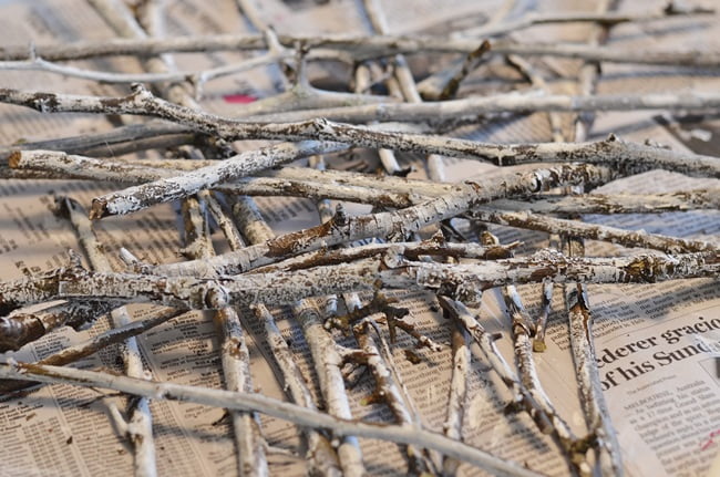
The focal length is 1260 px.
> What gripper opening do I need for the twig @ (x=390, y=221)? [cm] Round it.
Around 1 centimetre.
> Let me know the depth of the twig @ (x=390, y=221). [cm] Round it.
Around 51 centimetres.
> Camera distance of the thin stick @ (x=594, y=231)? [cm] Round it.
Around 54 centimetres.
